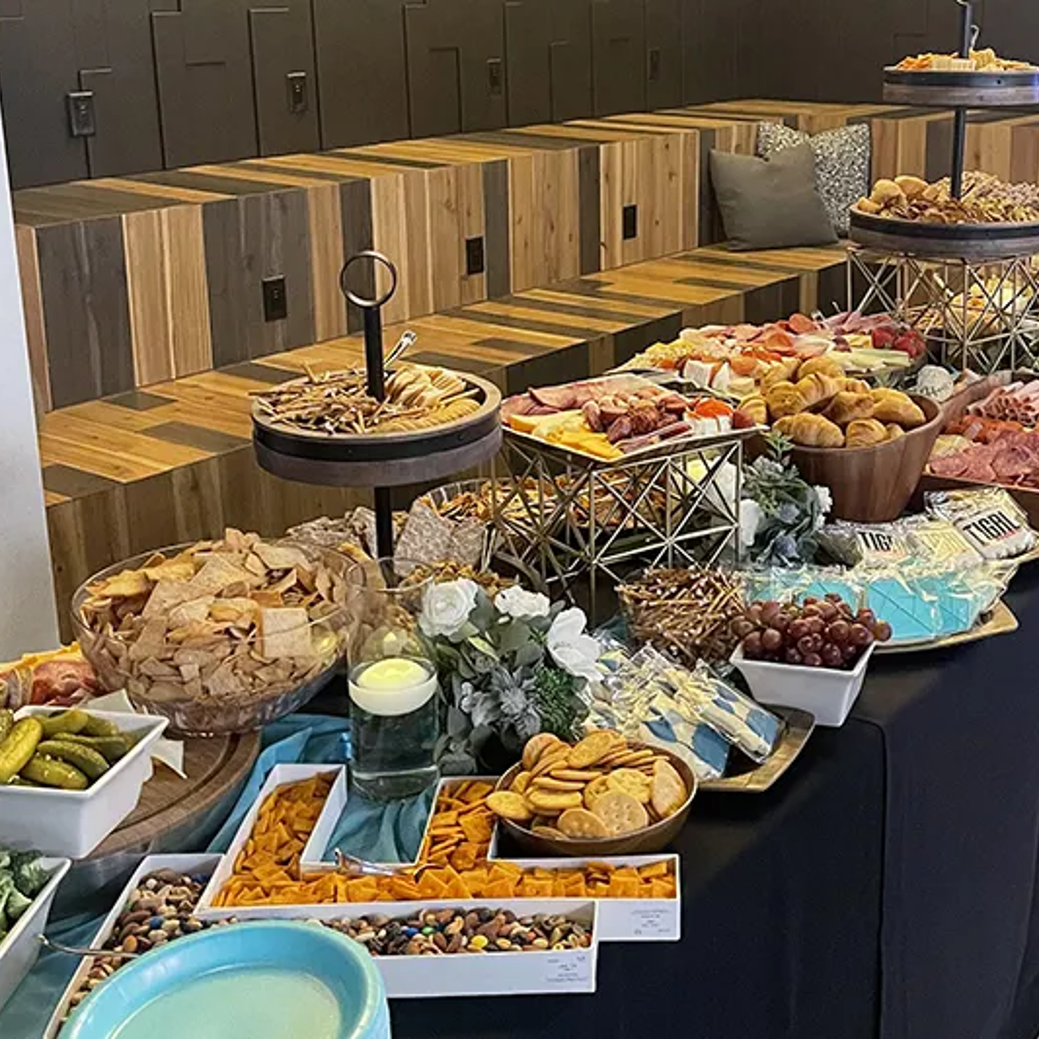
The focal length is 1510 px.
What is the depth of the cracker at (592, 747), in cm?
127.7
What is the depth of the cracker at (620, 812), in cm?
118.7
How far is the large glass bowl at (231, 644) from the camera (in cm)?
131.1
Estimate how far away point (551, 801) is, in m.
1.194
